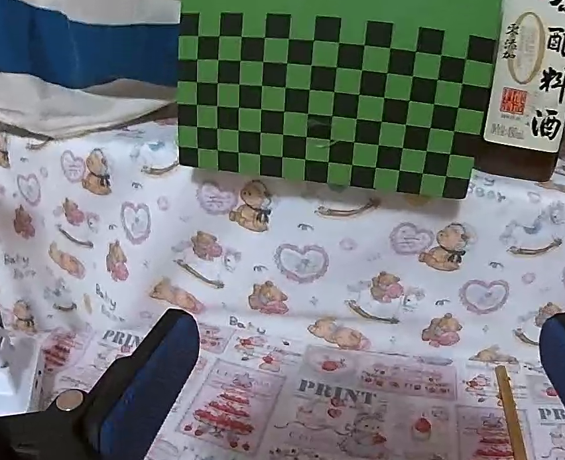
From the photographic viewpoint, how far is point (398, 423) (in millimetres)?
239

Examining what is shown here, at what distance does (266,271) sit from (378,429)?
0.434 ft

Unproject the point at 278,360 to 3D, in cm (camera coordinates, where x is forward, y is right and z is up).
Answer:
(29.5, -0.6, -9.7)

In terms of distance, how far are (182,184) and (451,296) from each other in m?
0.202

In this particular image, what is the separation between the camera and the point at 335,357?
29.8 cm

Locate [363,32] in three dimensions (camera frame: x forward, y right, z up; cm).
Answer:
(18.3, 3.8, 9.8)

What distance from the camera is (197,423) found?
23.9 centimetres

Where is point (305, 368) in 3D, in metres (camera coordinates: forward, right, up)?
(0.288, 0.014, -0.102)

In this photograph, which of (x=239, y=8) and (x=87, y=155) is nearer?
(x=239, y=8)

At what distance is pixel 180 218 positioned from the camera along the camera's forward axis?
283mm

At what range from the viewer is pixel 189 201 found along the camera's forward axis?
0.275 metres

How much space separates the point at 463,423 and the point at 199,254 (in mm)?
219

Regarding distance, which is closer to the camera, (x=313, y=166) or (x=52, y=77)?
(x=313, y=166)

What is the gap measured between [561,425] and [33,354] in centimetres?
38.6

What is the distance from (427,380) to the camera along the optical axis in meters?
0.273

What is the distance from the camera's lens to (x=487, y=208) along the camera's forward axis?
0.765 ft

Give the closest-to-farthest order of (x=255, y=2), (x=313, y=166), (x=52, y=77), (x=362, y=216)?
1. (x=255, y=2)
2. (x=313, y=166)
3. (x=362, y=216)
4. (x=52, y=77)

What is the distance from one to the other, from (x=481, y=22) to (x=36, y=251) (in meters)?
0.411

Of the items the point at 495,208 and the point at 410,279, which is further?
the point at 410,279

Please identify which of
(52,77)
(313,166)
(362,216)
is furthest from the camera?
(52,77)

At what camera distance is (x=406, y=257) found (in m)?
0.262

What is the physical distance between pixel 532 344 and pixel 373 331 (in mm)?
131

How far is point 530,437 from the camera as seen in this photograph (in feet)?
0.693
